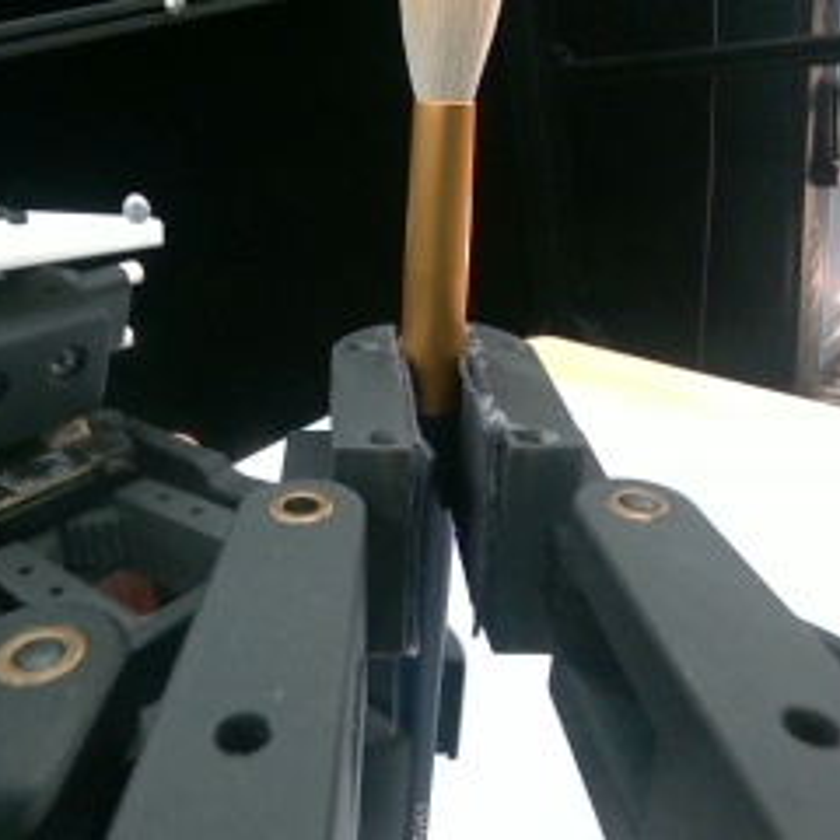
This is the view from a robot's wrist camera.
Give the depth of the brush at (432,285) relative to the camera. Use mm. Around 103 mm
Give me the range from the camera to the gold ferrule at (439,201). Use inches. Around 3.9 in
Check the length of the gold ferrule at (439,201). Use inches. Around 1.6 in
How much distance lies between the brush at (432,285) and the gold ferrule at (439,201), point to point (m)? Around 0.011 m
